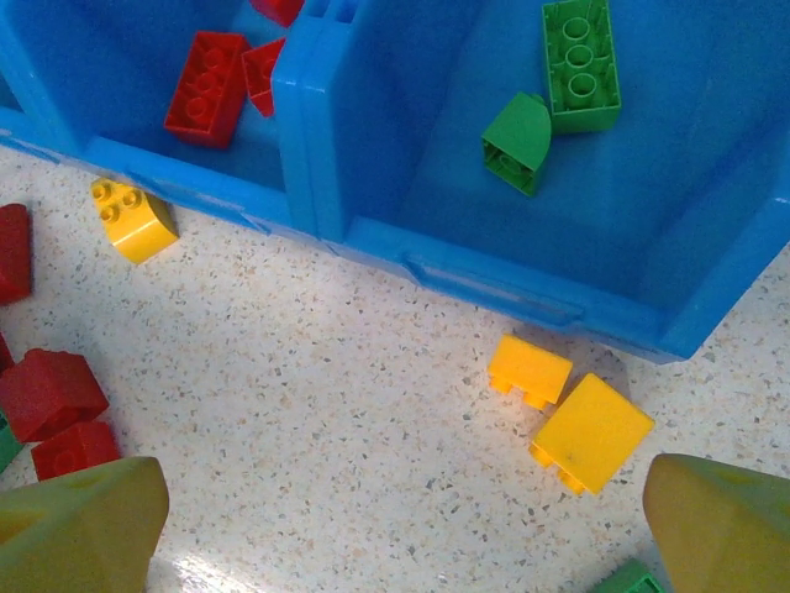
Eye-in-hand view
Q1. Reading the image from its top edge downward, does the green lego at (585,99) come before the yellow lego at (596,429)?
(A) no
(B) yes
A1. (B)

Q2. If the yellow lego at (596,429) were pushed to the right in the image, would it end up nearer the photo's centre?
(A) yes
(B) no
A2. (B)

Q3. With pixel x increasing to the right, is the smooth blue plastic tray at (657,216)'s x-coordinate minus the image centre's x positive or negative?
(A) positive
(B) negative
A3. (A)

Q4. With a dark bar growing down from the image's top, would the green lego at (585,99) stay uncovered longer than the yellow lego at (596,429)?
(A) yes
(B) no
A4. (B)

